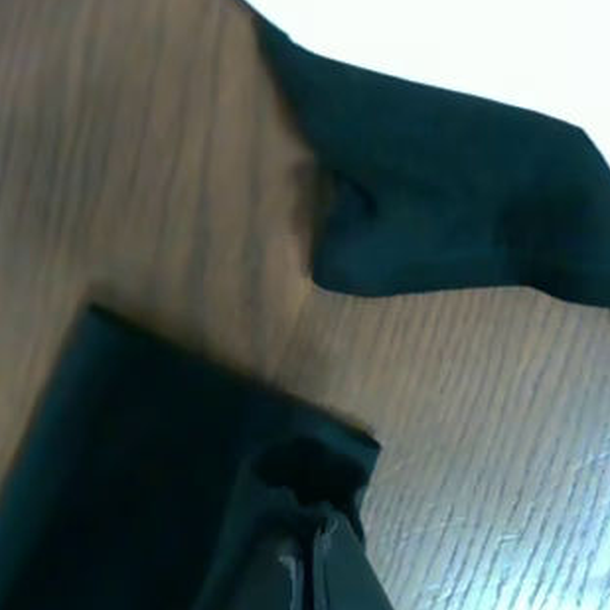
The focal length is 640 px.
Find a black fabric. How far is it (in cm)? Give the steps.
Position in the image: (478, 198)
Opposite edges: (417, 290), (483, 100)
Size in the image = √((483 - 417)² + (290 - 100)²) = 201 px
Physical size ≈ 6.5 cm
Depth = focal length · physical size / size in the image = 640 · 6.5 / 201 = 20.7 cm
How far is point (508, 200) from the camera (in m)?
0.207
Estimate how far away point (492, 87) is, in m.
0.220
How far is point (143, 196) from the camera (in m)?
0.240
